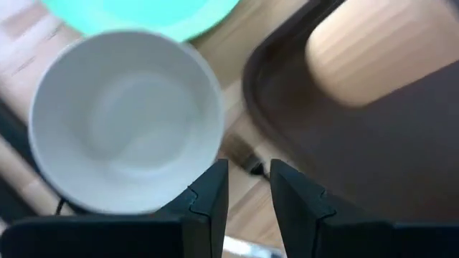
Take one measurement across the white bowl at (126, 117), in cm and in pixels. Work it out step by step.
Physical size: about 16.7 cm
Edges: (29, 122), (223, 122)
Size in the image = 223 - 29 = 194 px
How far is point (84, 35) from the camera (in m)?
0.267
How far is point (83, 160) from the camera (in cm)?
23.0
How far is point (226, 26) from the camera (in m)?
0.283
